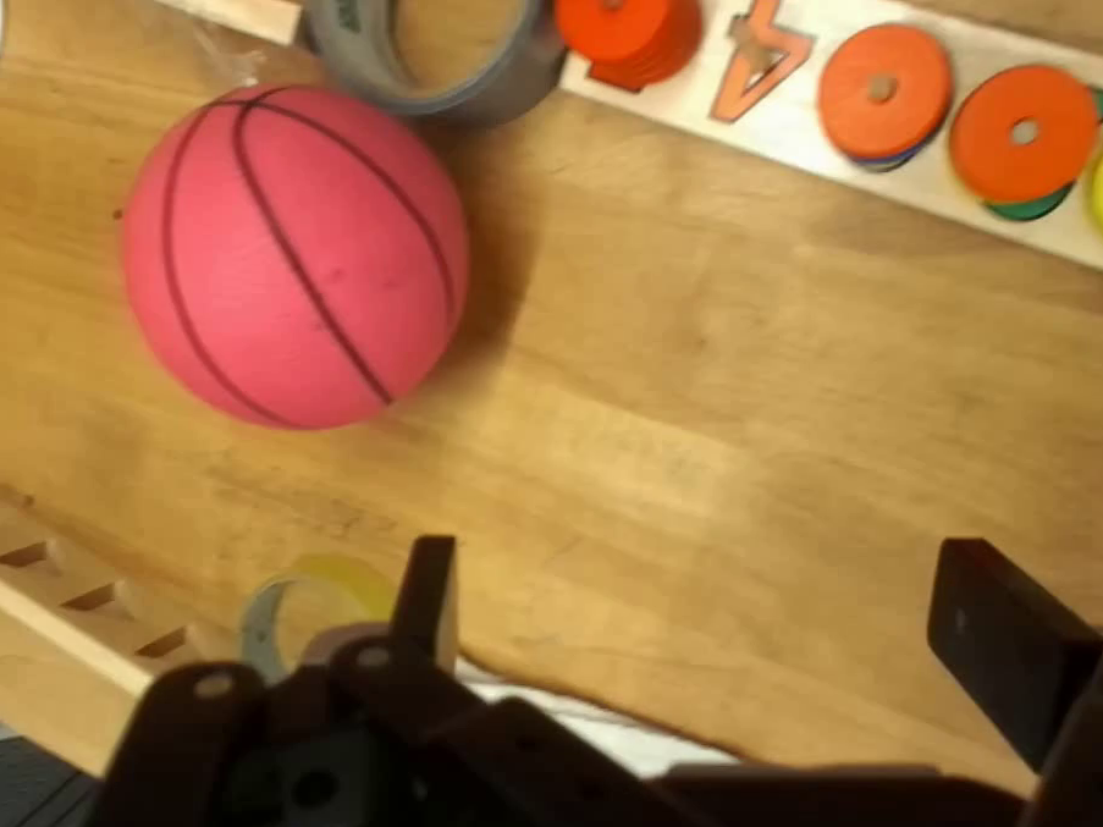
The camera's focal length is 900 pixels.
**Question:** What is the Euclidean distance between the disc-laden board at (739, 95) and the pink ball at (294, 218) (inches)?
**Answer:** 6.0 inches

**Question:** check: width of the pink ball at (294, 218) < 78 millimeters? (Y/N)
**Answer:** N

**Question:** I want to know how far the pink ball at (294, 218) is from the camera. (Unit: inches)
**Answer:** 10.6 inches

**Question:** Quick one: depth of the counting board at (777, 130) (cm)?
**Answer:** 29.8 centimeters

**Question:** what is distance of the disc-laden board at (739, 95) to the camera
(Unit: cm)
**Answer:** 29.9 centimeters

